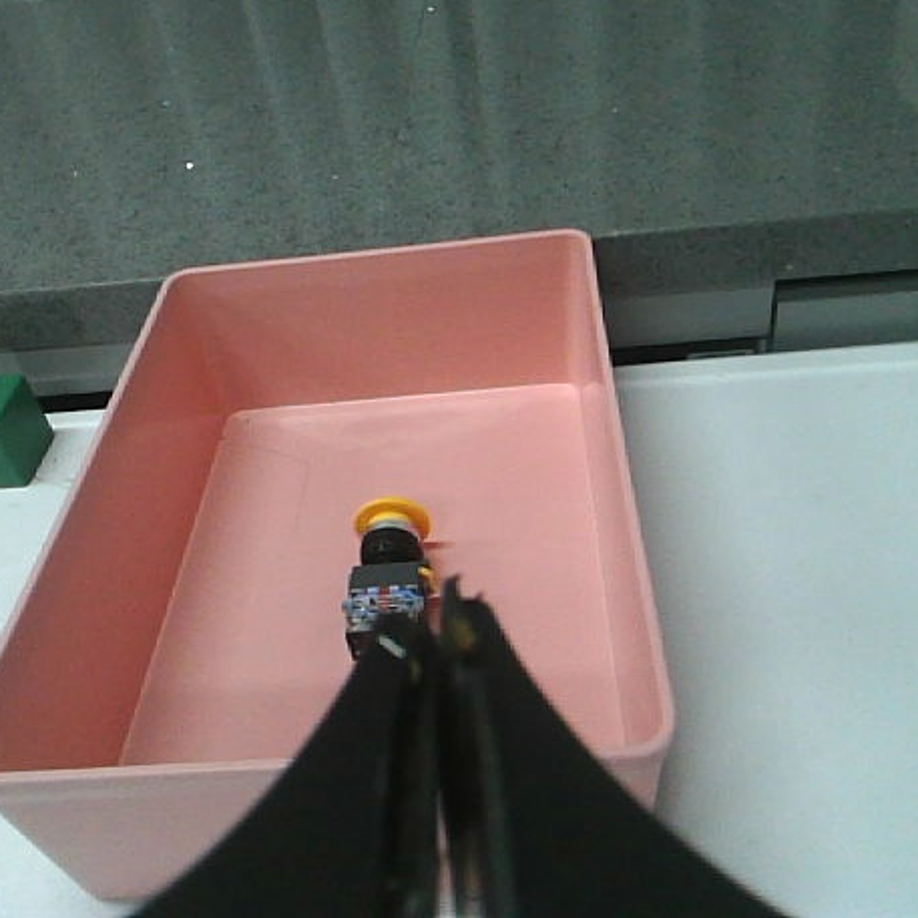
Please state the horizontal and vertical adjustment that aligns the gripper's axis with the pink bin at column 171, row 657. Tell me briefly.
It's 12.4 centimeters to the left and 20.9 centimeters down.

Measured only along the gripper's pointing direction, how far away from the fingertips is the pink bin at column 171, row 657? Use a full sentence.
To be level with the pink bin at column 171, row 657, the gripper must still advance 30.9 centimeters.

